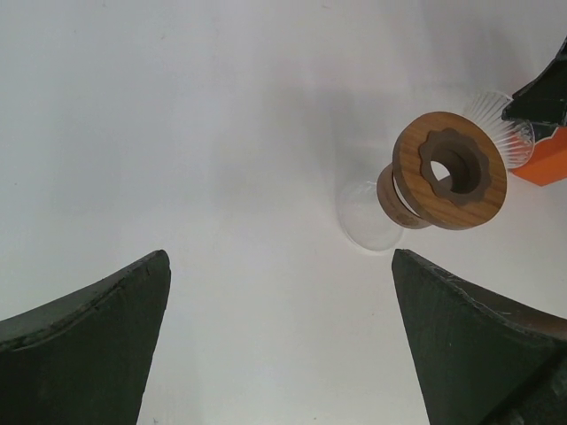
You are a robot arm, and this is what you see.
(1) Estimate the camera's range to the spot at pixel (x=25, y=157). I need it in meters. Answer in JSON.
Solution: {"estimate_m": 0.360}
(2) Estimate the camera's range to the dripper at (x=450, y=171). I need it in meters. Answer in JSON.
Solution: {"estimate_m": 0.322}
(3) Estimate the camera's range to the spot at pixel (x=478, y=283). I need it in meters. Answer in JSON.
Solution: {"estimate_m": 0.447}
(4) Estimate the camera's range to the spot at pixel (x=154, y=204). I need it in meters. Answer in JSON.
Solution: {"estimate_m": 0.378}
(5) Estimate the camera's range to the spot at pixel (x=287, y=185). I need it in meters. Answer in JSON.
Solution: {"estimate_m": 0.420}
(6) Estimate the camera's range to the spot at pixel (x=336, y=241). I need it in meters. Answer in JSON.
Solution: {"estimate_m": 0.416}
